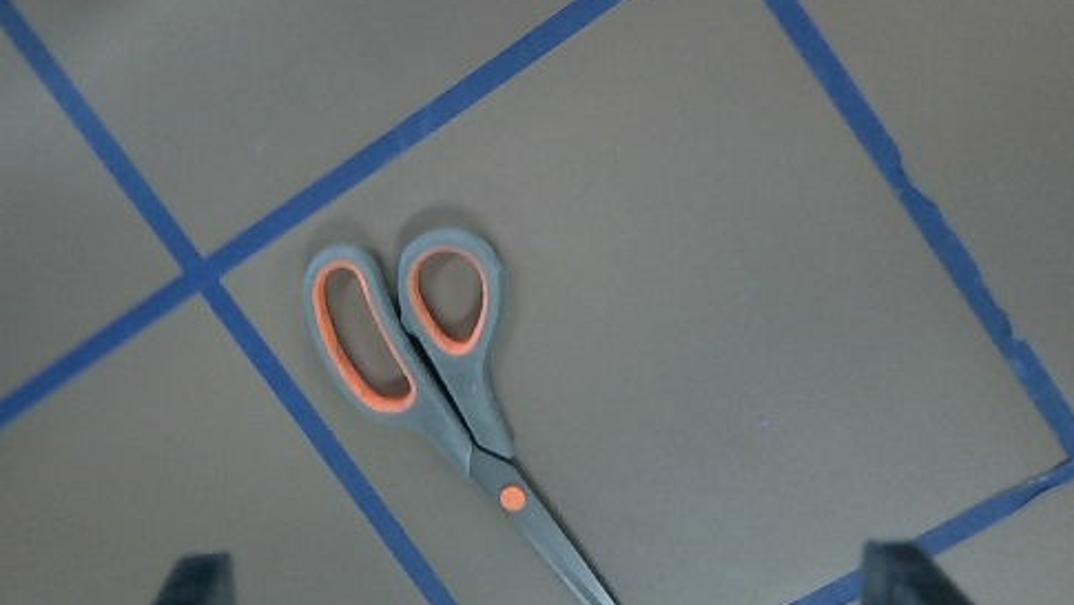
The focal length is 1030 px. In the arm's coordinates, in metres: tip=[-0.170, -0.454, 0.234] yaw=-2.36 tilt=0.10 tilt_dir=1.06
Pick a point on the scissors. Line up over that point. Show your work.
Scissors: at (448, 404)
Where the gripper would land: (563, 273)
Gap right in the picture: about -0.044 m
Gap up in the picture: about -0.050 m
Picture right, in the arm's axes = (cos(yaw), sin(yaw)) = (cos(-2.36), sin(-2.36)) = (-0.710, -0.704)
Picture up, in the arm's axes = (-sin(yaw), cos(yaw)) = (0.704, -0.710)
Move = gap right * picture right + gap up * picture up = -0.044 * (-0.710, -0.704) + (-0.050) * (0.704, -0.710) = (-0.004, 0.066) m
Target = tip + move = (-0.170, -0.454) + (-0.004, 0.066) = (-0.174, -0.388) m
Distance to move = sqrt((-0.004)^2 + 0.066^2) = 0.066 m
Lined up to begin with (within 0.02 m)? 0.066 >= 0.02, so no
